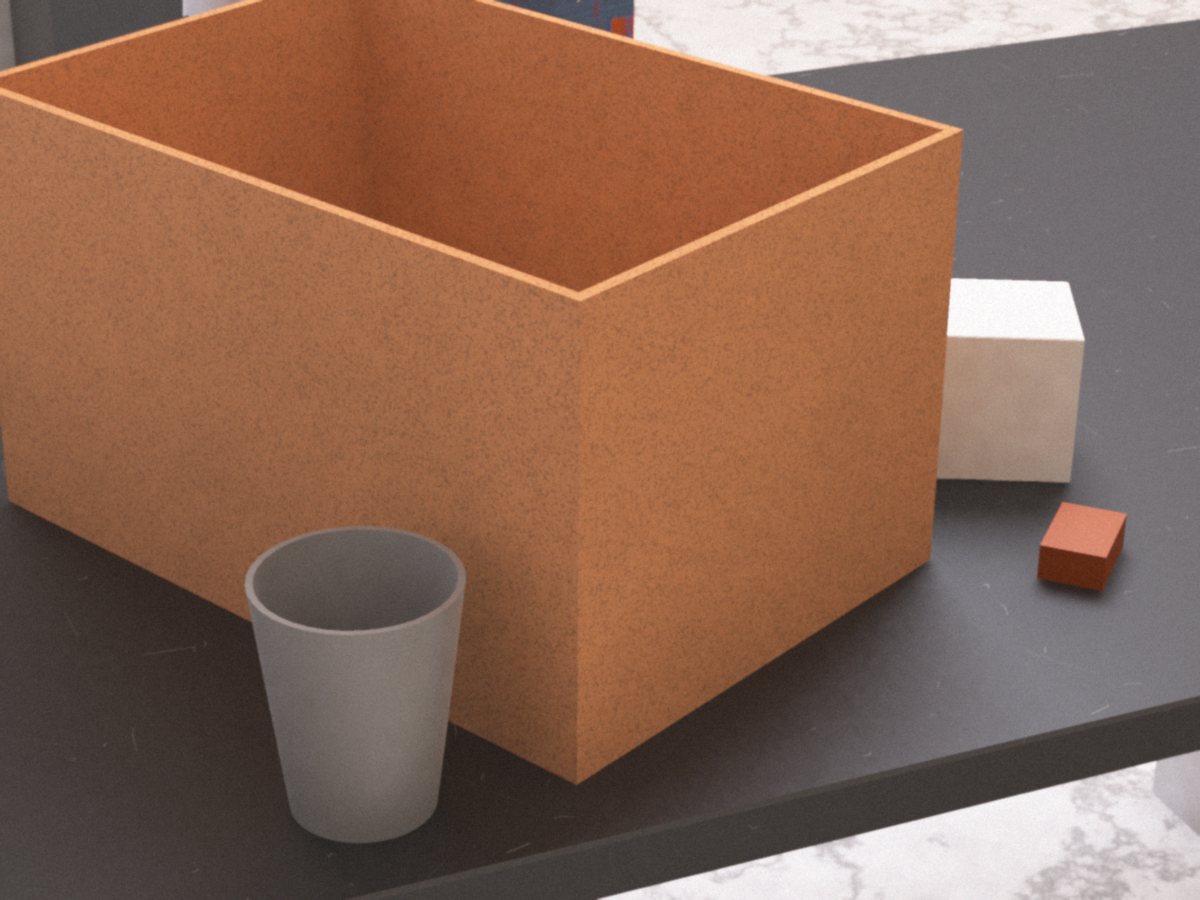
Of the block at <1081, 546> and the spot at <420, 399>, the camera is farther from the block at <1081, 546>.
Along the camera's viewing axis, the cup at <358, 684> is 40 inches out.
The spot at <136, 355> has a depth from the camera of 47 inches.
